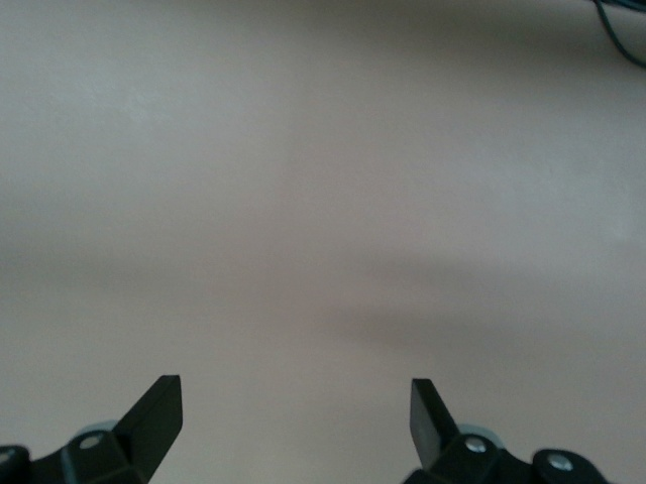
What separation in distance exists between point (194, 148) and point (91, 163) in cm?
13.3

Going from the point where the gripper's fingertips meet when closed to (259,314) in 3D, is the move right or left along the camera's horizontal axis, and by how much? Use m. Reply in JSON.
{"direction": "left", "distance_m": 0.080}

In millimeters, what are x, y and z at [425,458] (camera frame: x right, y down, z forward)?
(32, 70, 125)

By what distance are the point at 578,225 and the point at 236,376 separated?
523 mm

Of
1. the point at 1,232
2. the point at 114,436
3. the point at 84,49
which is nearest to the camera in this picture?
the point at 114,436

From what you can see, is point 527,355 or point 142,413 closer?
point 142,413

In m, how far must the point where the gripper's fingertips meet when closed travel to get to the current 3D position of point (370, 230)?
0.38

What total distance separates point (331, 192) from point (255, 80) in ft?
0.56

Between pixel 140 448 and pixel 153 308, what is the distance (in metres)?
0.45

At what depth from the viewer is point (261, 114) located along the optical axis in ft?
1.63

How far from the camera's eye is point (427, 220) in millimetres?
530

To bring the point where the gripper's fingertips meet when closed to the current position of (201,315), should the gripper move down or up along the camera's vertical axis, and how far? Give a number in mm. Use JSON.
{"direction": "down", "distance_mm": 39}

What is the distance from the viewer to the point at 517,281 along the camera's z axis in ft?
1.79

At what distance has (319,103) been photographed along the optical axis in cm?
49.9

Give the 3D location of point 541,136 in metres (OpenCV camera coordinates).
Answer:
(0.286, -0.142, 0.514)

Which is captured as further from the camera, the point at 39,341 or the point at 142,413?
the point at 39,341

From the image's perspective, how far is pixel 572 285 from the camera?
0.55m

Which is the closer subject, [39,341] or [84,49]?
[84,49]

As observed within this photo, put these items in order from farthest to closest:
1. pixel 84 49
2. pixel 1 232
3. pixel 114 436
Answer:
1. pixel 1 232
2. pixel 84 49
3. pixel 114 436

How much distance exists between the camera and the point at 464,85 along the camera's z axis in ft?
1.64

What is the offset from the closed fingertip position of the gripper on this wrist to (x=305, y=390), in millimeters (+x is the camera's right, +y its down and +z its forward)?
(-18, 152, 396)

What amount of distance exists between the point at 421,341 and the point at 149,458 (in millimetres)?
479

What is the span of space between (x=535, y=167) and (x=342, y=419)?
1.461ft

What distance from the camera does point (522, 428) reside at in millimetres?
582

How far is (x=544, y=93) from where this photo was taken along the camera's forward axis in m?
0.51

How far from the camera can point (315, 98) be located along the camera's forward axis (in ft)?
1.63

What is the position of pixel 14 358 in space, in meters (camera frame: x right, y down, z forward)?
(-0.430, 0.159, 0.535)
